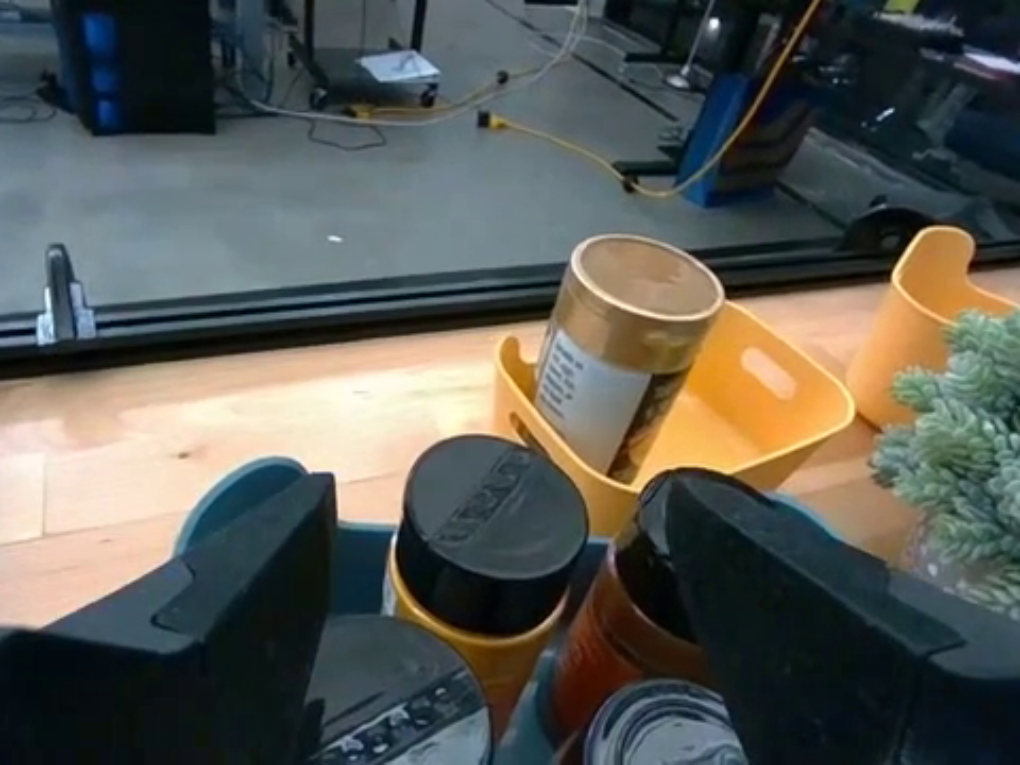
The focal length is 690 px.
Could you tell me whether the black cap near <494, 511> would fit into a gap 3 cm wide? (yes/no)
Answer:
no
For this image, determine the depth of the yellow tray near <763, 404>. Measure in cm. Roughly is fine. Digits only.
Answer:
35
